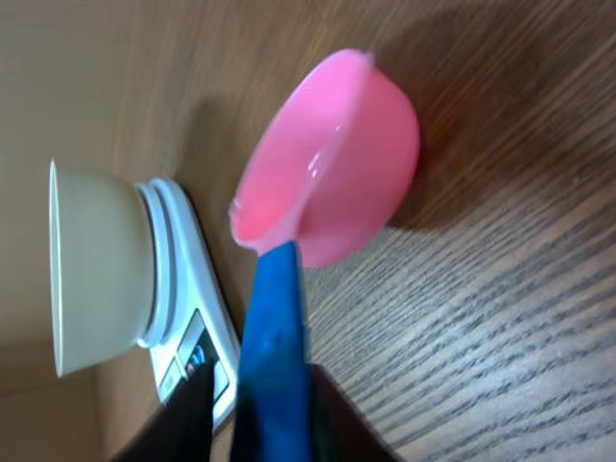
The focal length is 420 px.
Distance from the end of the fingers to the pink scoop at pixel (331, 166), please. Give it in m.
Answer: 0.057
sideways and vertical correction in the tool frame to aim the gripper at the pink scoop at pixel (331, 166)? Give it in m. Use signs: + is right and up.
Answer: (0.019, 0.041)
